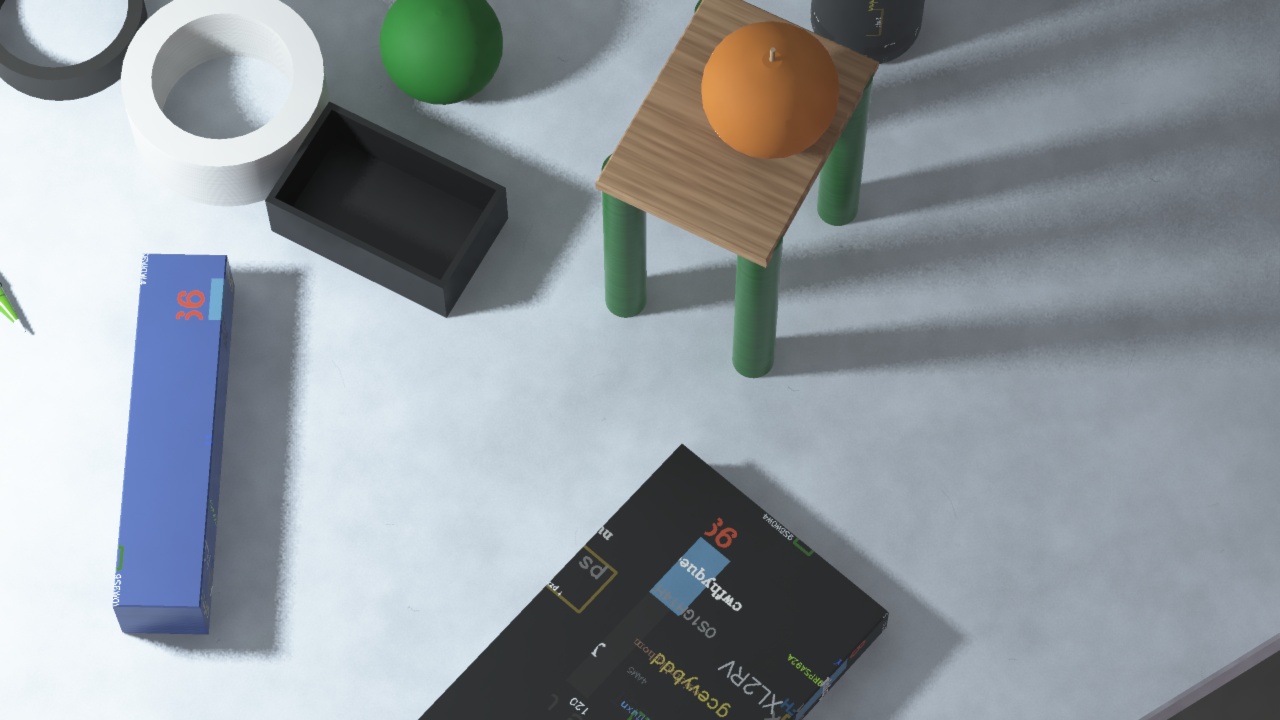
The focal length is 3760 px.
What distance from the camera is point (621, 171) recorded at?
1.863 meters

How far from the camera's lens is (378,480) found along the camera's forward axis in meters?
1.961

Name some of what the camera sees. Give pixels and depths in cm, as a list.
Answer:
- ball (441,48): 199.5 cm
- tray (387,209): 202.2 cm

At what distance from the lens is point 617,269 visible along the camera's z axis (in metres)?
1.945

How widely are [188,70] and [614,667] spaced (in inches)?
16.70

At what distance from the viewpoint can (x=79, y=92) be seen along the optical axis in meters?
2.047

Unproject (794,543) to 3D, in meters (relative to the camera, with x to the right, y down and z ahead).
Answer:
(0.079, 0.094, 1.922)

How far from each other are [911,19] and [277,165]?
349mm

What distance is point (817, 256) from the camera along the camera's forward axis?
2013 millimetres

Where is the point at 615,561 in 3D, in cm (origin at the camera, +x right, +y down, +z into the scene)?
(-1.3, 10.3, 191.9)

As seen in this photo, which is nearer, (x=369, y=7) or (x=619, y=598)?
(x=619, y=598)

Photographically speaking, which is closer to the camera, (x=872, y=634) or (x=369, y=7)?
(x=872, y=634)

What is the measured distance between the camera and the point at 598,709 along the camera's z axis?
1887 mm

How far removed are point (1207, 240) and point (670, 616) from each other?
1.197ft

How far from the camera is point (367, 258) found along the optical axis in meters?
1.983

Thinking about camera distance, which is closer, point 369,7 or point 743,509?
point 743,509

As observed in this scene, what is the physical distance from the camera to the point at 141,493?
6.284 feet

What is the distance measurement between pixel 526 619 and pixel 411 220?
0.244 meters
